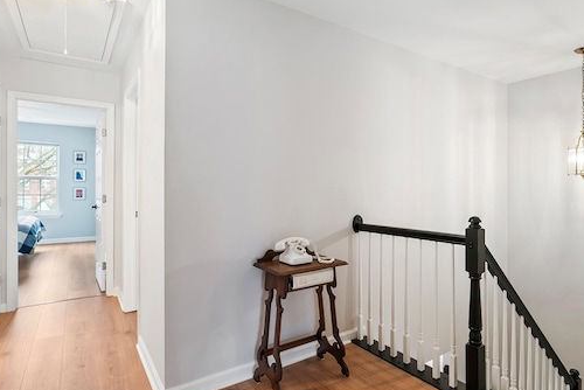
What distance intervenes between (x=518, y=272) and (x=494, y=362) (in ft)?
7.61

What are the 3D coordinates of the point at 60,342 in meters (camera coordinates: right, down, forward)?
(-1.70, 1.09, 2.89)

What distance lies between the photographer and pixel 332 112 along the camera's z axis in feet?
9.04

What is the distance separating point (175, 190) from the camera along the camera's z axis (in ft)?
6.99

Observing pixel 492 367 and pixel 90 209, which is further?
pixel 90 209

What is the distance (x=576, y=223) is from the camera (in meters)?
3.65

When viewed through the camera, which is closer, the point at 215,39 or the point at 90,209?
the point at 215,39

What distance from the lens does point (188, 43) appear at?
2185 millimetres

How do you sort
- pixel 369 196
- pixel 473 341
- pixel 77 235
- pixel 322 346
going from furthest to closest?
pixel 77 235, pixel 369 196, pixel 322 346, pixel 473 341

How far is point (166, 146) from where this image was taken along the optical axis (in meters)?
2.11

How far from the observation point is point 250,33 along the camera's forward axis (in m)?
2.39

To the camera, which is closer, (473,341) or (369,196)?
(473,341)

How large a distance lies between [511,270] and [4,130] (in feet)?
17.5

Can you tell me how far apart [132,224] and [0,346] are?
48.4 inches

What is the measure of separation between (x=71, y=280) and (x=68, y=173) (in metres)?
3.95

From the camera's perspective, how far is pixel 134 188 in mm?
3440

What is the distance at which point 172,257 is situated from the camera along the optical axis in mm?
2125

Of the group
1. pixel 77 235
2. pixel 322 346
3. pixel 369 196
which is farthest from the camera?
pixel 77 235

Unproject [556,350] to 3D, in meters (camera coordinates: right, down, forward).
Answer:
(2.78, 1.64, 3.73)

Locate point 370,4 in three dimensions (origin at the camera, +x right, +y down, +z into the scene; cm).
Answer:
(53, -127, 248)

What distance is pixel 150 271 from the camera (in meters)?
2.43

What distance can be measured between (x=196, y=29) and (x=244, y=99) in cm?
46

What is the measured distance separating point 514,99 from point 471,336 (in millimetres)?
3189
